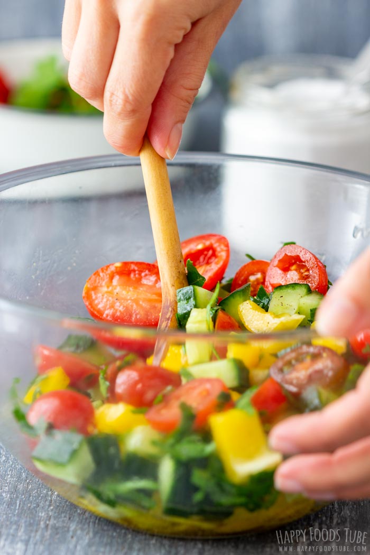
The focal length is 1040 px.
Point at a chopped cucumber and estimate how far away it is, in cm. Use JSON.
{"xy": [223, 372], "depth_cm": 50.1}
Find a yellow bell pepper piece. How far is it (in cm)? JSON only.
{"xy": [242, 444], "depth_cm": 49.5}
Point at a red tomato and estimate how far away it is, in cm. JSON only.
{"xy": [192, 398], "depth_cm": 49.9}
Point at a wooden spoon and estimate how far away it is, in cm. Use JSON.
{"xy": [163, 238], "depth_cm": 65.1}
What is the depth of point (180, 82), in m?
0.621
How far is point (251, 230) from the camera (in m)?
0.775
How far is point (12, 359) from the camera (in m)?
0.543
